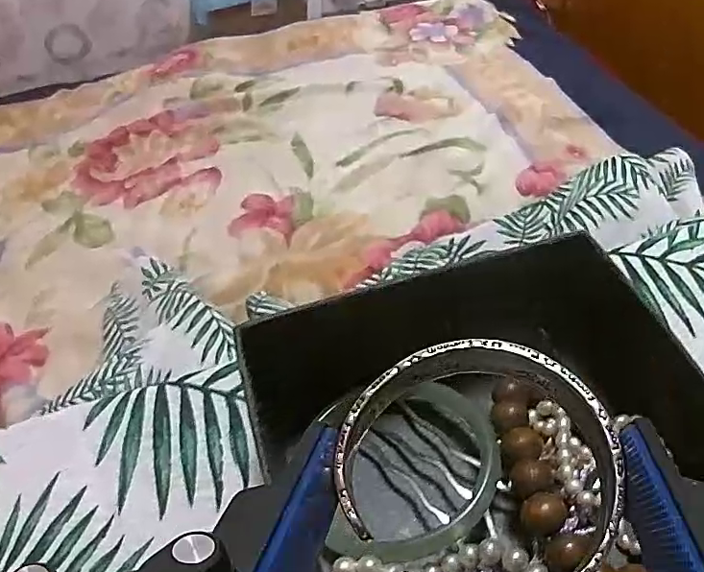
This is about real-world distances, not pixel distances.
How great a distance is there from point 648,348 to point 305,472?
0.13 metres

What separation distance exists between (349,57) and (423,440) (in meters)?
1.02

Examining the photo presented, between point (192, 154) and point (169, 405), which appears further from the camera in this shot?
point (192, 154)

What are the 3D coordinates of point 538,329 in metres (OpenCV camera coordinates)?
(0.070, 0.017, 0.215)

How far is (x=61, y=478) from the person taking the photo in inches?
8.41

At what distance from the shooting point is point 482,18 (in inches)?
46.76

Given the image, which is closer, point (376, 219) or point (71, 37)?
point (376, 219)

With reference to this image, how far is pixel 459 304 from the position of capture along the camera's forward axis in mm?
201

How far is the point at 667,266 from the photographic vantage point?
0.850 feet

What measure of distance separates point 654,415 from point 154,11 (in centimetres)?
191.9

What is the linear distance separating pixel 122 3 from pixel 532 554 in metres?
1.93

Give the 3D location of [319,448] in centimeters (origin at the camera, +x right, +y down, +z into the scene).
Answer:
(-0.7, 3.1, 11.3)

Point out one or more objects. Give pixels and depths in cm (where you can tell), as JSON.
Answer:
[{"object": "pale green jade bangle", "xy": [474, 447]}, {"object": "open black square jewellery box", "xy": [580, 294], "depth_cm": 20.3}, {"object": "engraved silver metal bangle", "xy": [484, 390]}]

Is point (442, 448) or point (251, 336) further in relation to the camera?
point (442, 448)

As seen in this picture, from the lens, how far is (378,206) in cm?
76.2

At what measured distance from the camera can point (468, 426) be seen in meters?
0.20

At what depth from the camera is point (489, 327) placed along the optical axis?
0.21 metres

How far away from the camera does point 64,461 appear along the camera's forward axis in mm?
219
